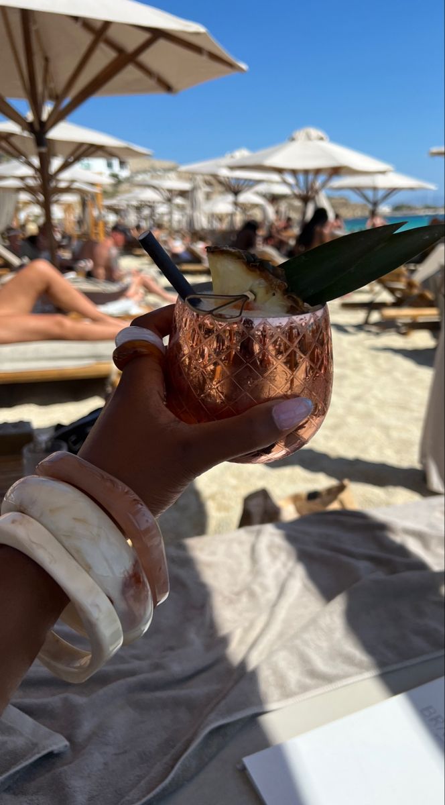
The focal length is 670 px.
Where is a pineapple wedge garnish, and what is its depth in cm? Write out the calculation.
Pixel: (249, 279)
Opposite edges: (207, 252), (295, 309)
Apparent size = sqrt((295 - 207)**2 + (309 - 252)**2) = 105 px
Actual size ~ 5.7 cm
Distance = focal length * actual size / apparent size = 670 * 5.7 / 105 = 36.4 cm
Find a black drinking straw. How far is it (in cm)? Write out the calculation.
Pixel: (165, 265)
Opposite edges: (143, 233), (196, 303)
Apparent size = sqrt((196 - 143)**2 + (303 - 233)**2) = 88 px
Actual size ~ 5.3 cm
Distance = focal length * actual size / apparent size = 670 * 5.3 / 88 = 40.4 cm
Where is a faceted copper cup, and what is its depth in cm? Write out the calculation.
Pixel: (250, 369)
Opposite edges: (168, 361), (331, 376)
Apparent size = sqrt((331 - 168)**2 + (376 - 361)**2) = 164 px
Actual size ~ 8.9 cm
Distance = focal length * actual size / apparent size = 670 * 8.9 / 164 = 36.4 cm
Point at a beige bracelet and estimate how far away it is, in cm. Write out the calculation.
Pixel: (116, 510)
Opposite edges: (62, 452), (168, 589)
Apparent size = sqrt((168 - 62)**2 + (589 - 452)**2) = 173 px
Actual size ~ 8.8 cm
Distance = focal length * actual size / apparent size = 670 * 8.8 / 173 = 34.1 cm
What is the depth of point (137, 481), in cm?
34.9
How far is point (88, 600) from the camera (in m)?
0.32
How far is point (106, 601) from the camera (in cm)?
32.8
